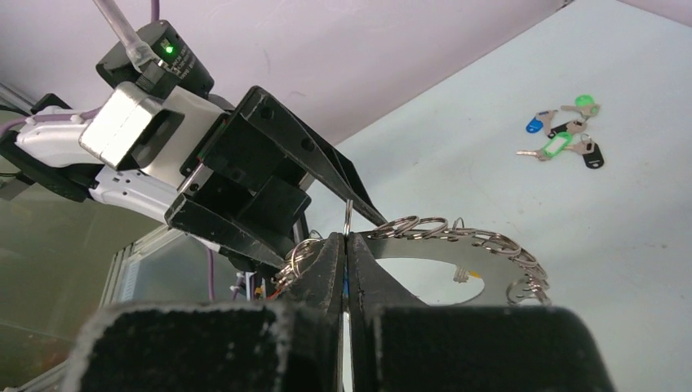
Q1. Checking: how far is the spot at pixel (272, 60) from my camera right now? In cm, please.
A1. 70.0 cm

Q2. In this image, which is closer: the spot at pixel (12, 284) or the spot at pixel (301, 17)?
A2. The spot at pixel (301, 17)

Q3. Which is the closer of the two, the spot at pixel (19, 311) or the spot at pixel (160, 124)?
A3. The spot at pixel (160, 124)

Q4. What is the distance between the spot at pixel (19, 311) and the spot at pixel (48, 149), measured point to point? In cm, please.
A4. 118.2 cm

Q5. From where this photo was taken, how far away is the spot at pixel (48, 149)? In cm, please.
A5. 42.1 cm

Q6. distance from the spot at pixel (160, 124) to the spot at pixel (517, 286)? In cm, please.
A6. 22.0 cm

